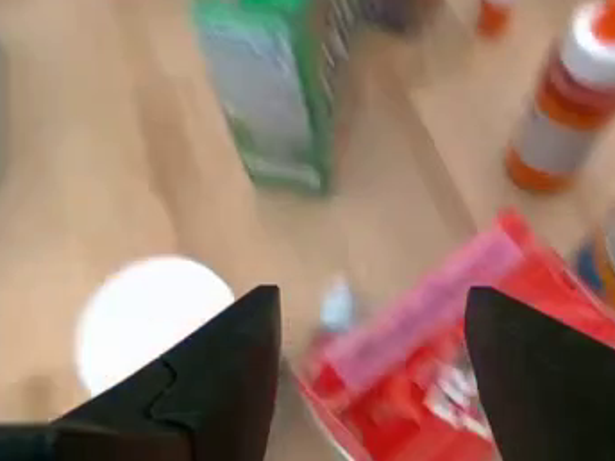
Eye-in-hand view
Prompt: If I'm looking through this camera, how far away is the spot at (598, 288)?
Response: 20.2 cm.

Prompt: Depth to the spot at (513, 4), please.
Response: 32.6 cm.

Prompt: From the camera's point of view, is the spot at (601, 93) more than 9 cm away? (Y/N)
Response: Y.

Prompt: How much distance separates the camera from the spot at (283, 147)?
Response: 24.4 cm.

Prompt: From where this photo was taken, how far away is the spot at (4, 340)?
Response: 27.3 cm.

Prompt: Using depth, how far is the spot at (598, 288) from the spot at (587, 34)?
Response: 8.9 cm.

